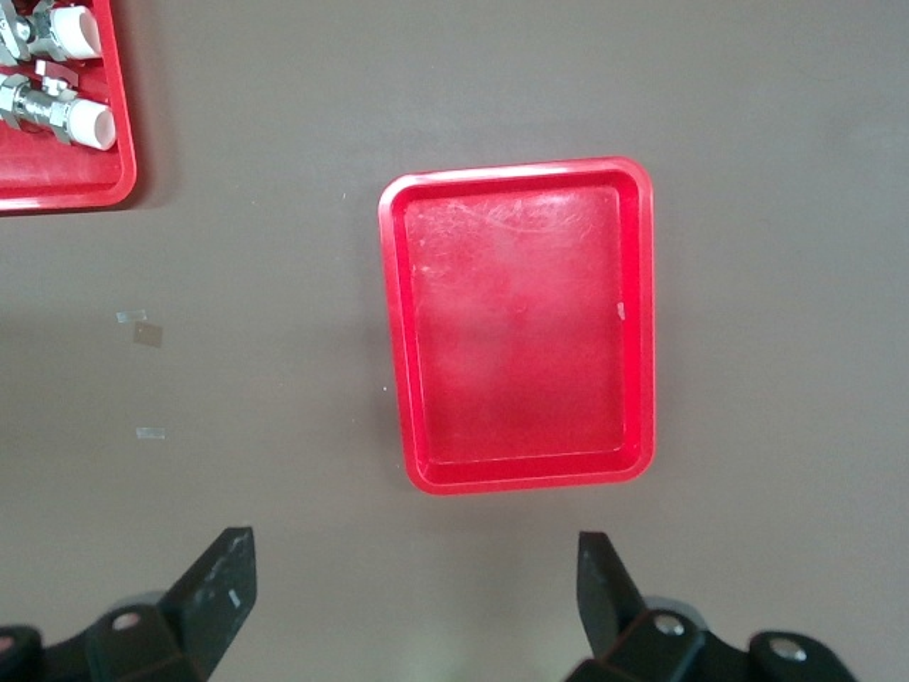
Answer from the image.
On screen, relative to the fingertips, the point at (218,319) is higher.
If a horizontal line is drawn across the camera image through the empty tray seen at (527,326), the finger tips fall below it.
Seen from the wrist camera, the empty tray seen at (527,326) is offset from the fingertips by 9 cm right.
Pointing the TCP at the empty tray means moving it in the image up.
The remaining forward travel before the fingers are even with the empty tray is 42 cm.
